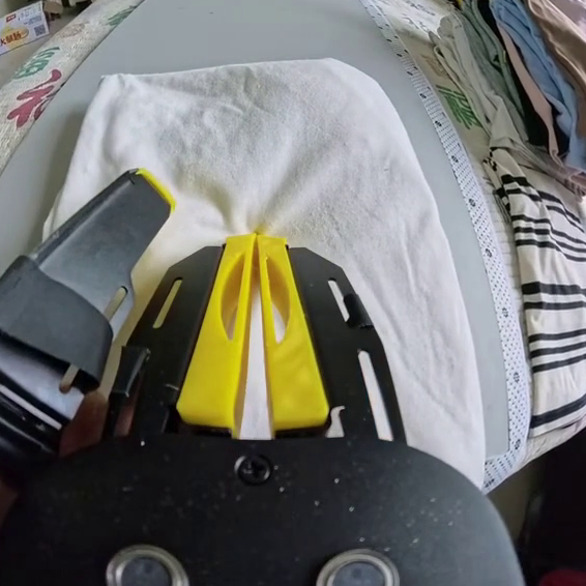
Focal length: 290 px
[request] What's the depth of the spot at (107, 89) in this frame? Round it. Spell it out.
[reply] Twenty centimetres.
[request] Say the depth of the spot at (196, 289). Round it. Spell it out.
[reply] Nine centimetres.
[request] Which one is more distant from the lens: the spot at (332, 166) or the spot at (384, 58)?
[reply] The spot at (384, 58).
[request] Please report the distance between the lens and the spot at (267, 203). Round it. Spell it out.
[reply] Twenty centimetres.
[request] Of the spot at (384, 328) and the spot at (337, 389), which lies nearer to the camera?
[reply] The spot at (337, 389).
